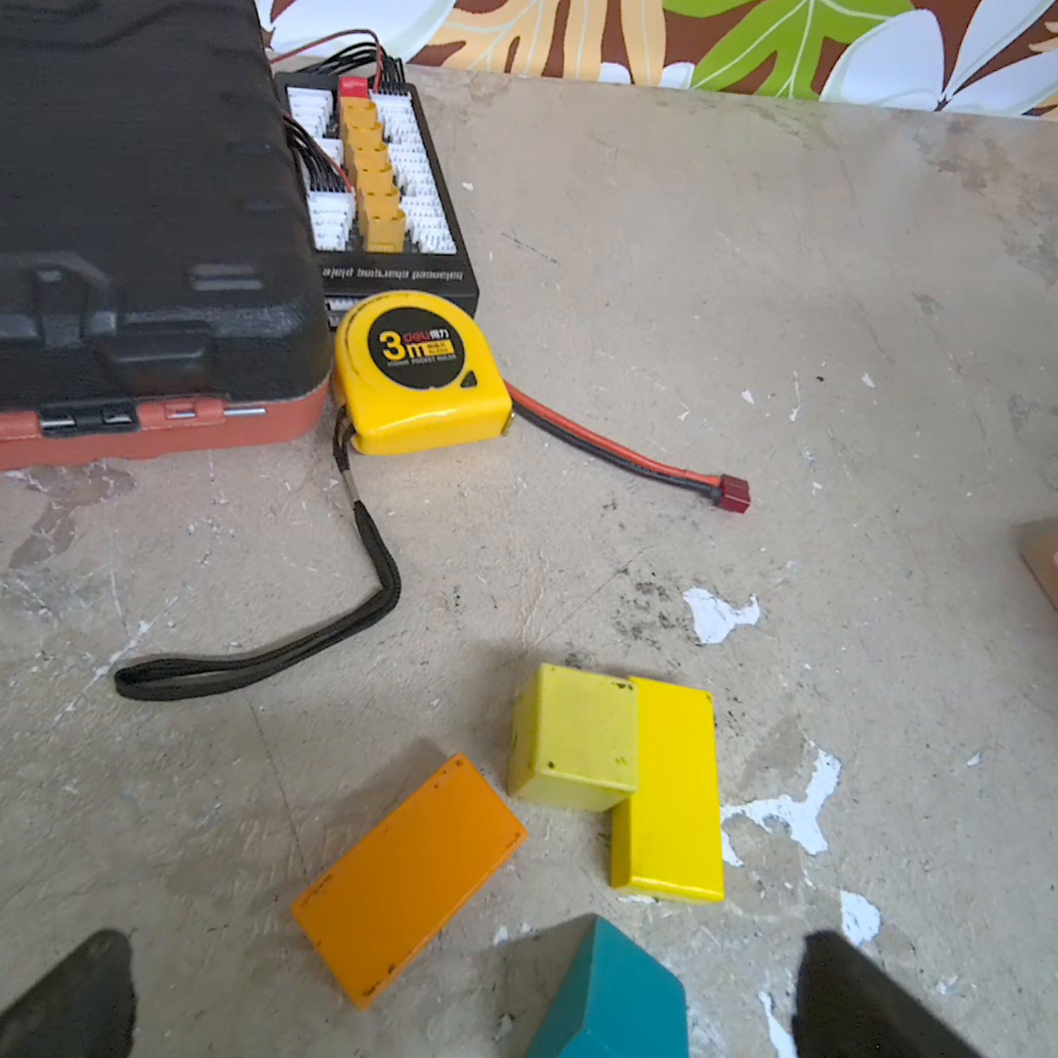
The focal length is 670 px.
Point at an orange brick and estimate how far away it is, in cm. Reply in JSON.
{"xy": [407, 876], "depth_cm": 17.2}
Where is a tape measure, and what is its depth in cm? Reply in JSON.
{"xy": [420, 376], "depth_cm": 23.3}
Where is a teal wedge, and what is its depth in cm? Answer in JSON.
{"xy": [593, 1050], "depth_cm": 15.1}
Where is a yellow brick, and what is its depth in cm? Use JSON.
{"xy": [667, 789], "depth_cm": 19.6}
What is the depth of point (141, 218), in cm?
19.4
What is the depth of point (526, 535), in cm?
24.4
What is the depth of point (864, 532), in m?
0.28
